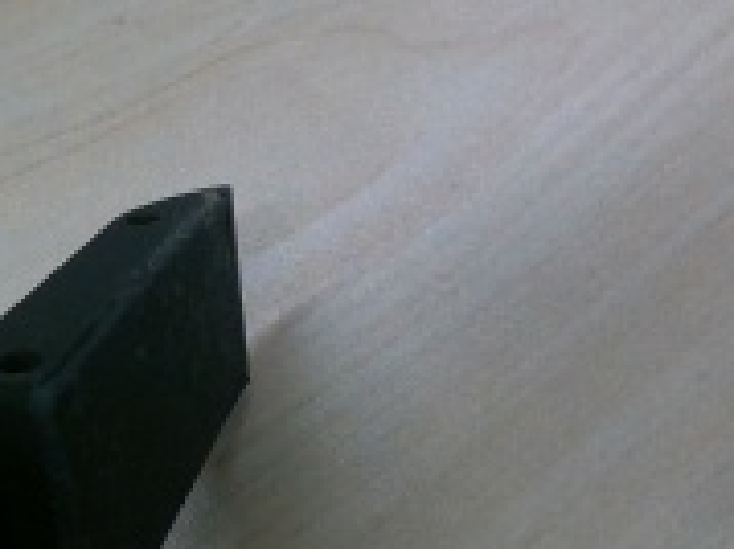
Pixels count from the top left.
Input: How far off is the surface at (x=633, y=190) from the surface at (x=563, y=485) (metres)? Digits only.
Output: 0.040
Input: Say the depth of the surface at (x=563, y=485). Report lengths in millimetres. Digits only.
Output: 103
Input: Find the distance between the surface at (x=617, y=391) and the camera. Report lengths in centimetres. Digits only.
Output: 10.6
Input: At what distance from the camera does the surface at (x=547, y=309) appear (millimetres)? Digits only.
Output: 111
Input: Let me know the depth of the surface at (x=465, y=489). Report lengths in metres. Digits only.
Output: 0.104
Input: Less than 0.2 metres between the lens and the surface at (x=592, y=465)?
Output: yes
